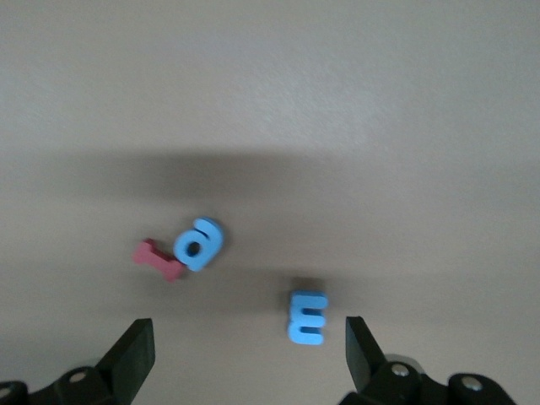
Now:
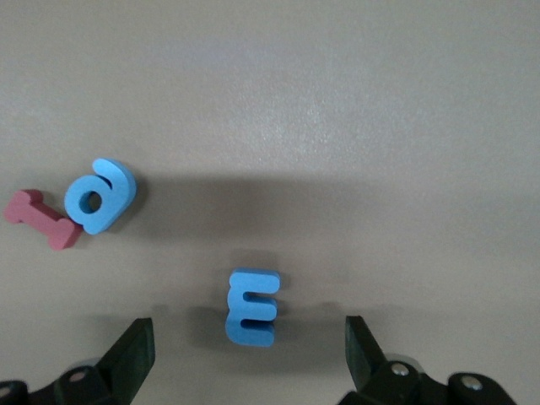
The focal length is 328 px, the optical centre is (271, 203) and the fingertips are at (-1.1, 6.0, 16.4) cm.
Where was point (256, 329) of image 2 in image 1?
[310, 333]
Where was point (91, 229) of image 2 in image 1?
[193, 267]
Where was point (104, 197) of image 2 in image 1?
[202, 245]
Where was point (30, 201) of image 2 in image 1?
[150, 249]
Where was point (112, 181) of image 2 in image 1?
[208, 234]
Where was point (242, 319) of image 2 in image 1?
[300, 326]
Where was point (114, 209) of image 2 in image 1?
[209, 253]
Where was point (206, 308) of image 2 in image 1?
[273, 319]
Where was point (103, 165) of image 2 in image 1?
[201, 223]
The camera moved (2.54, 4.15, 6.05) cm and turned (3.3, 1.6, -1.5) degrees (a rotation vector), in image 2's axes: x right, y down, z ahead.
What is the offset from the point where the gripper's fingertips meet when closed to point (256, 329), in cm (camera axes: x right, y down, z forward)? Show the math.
Match in image 1: (310, 333)
Lens distortion: small
Corrected for the turn = (310, 333) rotated by (-3.3, -1.6, 1.5) degrees = (298, 356)
Disparity in x = 298 - 256 = 42 px
Pixels from centre = 298 - 271 = 27 px
Depth = (focal length × move right - pixels from centre × move ahead) / disparity = (328 × 2.54 - 27 × 6.05) / 42 = (833.12 - 163.35) / 42 = 669.77 / 42 = 15.9 cm
Right of the camera = (x - centre x) × depth / focal length = (256 - 271) × 15.9 / 328 = -0.7 cm
Down from the camera = (y - centre y) × depth / focal length = (329 - 203) × 15.9 / 328 = 6.1 cm
Offset = (right, down, depth) - fingertips = (-0.7, 6.1, 15.9) - (-1.1, 6.0, 16.4) = (0.4, 0.1, -0.5) cm
Would the fingertips close on that exact spot? yes
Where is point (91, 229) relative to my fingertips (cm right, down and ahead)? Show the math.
Match in image 1: (193, 267)
Lens distortion: small
Corrected for the turn = (193, 267) rotated by (-3.3, -1.6, 1.5) degrees = (180, 285)
Disparity in x = 180 - 91 = 89 px
Pixels from centre = 180 - 271 = -91 px
Depth = (focal length × move right - pixels from centre × move ahead) / disparity = (328 × 2.54 - (-91) × 6.05) / 89 = (833.12 - (-550.55)) / 89 = 1383.67 / 89 = 15.5 cm
Right of the camera = (x - centre x) × depth / focal length = (91 - 271) × 15.5 / 328 = -8.5 cm
Down from the camera = (y - centre y) × depth / focal length = (229 - 203) × 15.5 / 328 = 1.2 cm
Offset = (right, down, depth) - fingertips = (-8.5, 1.2, 15.5) - (-1.1, 6.0, 16.4) = (-7.4, -4.8, -0.9) cm
Would the fingertips close on that exact spot? no
